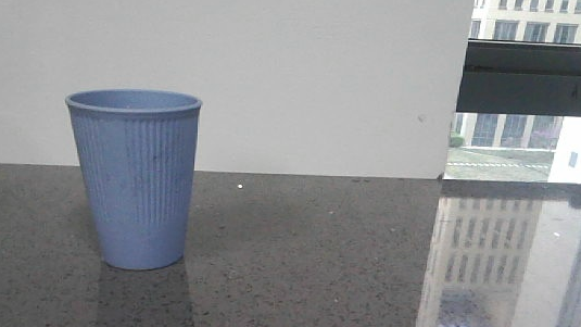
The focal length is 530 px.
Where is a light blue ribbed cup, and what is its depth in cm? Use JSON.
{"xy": [136, 178], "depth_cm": 31.5}
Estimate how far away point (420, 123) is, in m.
0.566
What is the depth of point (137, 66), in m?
0.544
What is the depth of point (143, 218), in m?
0.331
